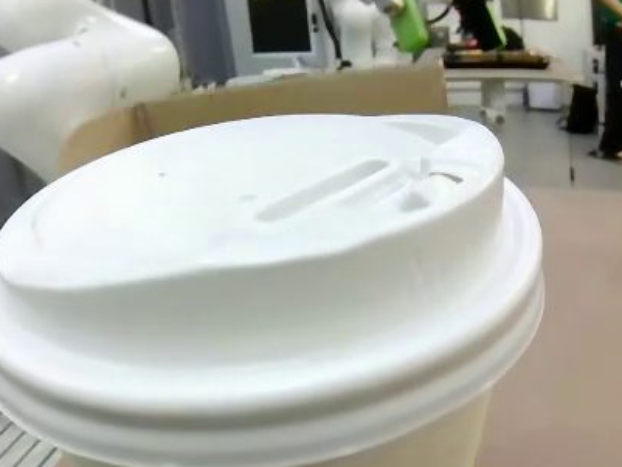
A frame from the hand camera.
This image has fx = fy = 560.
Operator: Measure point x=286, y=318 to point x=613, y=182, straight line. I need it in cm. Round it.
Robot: 386 cm.
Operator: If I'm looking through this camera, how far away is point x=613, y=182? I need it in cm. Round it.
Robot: 335 cm.
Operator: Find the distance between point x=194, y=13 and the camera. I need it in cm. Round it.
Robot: 563 cm.
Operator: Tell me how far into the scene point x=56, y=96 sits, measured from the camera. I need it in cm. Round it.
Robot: 52 cm.
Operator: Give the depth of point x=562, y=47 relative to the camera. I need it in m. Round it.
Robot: 5.68 m.
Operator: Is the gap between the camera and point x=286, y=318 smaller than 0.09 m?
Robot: Yes.
